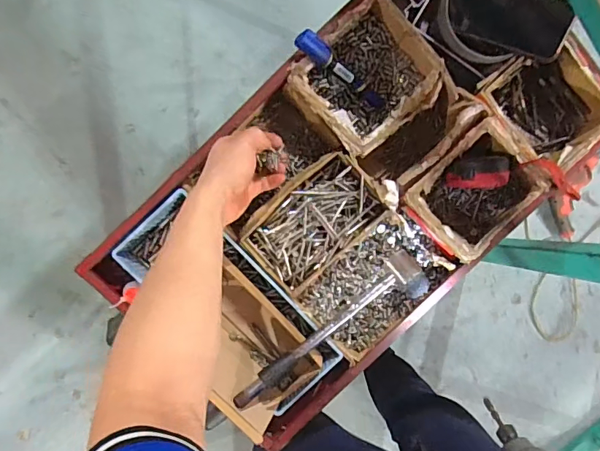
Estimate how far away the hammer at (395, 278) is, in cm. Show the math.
Opposite edges: (239, 409), (410, 255)
Real span across the view ≈ 29.8 cm
Span in the image = √((410 − 239)² + (409 − 255)²) = 230 px
Focal length ≈ 460 px
Distance = focal length × real span ÷ span in the image = 460 × 29.8 ÷ 230 = 59.6 cm
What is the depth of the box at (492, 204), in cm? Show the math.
Opposite edges: (434, 239), (531, 147)
Real span across the view ≈ 17.7 cm
Span in the image = √((531 − 434)² + (239 − 147)²) = 134 px
Distance = focal length × real span ÷ span in the image = 460 × 17.7 ÷ 134 = 60.8 cm
